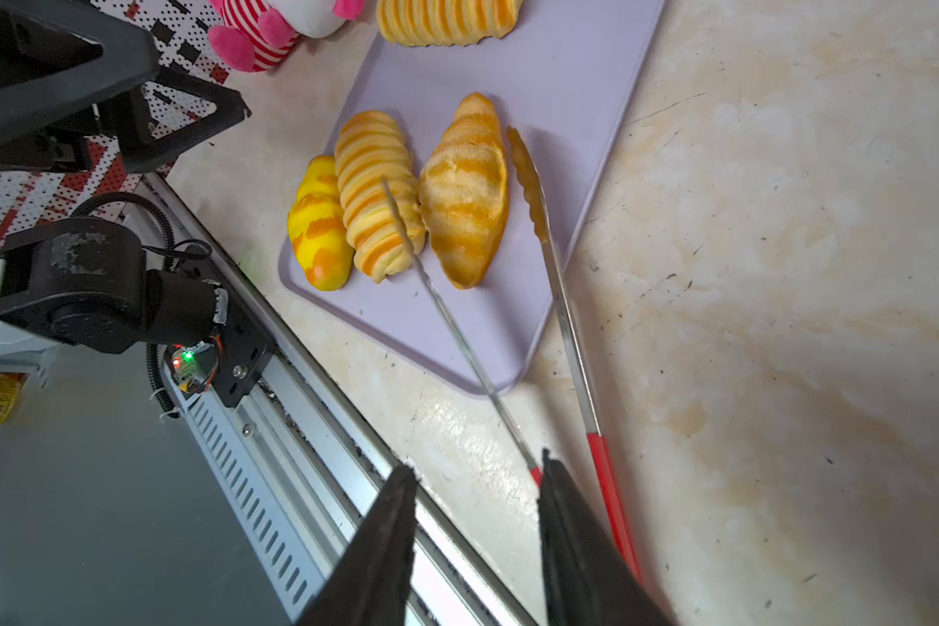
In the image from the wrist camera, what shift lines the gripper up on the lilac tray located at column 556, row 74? 7 cm to the right; 8 cm up
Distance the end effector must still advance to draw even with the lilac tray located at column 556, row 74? approximately 27 cm
